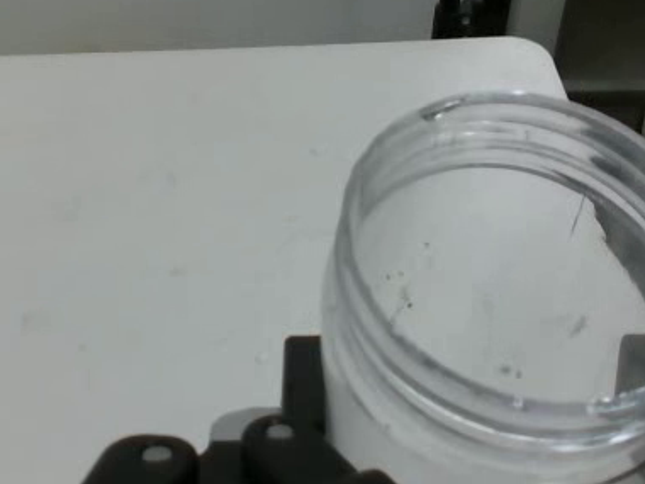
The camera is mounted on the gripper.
Along the camera's viewing axis, the spot at (146, 208) is 24 in out.
Relative to the camera, the spot at (343, 12) sits at a depth of 44 in.
Comparing the spot at (126, 391) and the spot at (211, 145), the smaller distance from the camera belongs to the spot at (126, 391).
